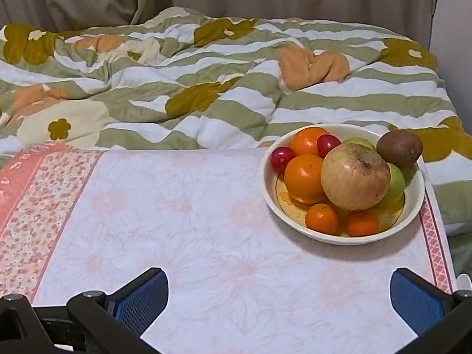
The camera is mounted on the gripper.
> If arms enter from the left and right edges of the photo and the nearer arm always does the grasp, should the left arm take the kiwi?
no
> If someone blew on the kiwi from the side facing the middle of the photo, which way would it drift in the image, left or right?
right
